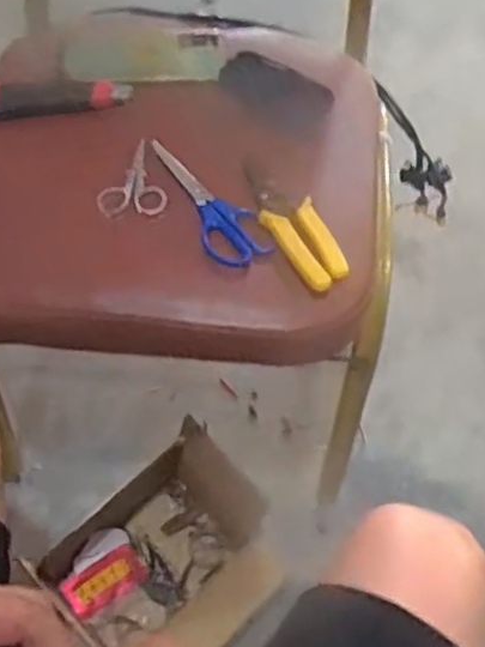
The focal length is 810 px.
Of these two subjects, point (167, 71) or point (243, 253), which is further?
point (167, 71)

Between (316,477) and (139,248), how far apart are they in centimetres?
44.1

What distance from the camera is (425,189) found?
39.52 inches

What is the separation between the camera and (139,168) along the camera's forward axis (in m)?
0.743

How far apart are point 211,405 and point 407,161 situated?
421 mm

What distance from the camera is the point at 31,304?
2.212ft

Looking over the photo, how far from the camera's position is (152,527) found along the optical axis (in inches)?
39.72

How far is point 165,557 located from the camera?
999 millimetres

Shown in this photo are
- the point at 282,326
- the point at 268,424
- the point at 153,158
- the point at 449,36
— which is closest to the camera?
the point at 282,326

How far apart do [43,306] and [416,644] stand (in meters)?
0.381

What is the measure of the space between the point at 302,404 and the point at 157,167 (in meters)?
0.465

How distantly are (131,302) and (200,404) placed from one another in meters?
0.467

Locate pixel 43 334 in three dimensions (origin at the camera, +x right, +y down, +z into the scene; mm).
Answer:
(-168, 9, 700)

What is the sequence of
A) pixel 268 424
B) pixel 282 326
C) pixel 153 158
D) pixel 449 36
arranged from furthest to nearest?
pixel 449 36, pixel 268 424, pixel 153 158, pixel 282 326

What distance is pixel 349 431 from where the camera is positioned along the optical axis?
2.895 ft

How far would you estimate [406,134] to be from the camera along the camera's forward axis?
98.8 centimetres

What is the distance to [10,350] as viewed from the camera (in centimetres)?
111.9

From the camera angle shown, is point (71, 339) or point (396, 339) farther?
point (396, 339)

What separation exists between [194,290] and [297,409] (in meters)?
0.453

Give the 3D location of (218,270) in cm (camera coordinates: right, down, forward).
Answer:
(-2.0, -4.5, 68.6)

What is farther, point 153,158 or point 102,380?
point 102,380

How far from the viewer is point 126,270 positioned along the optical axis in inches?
27.46

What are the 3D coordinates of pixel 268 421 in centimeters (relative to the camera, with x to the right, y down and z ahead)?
(3.6, 13.3, 111.4)
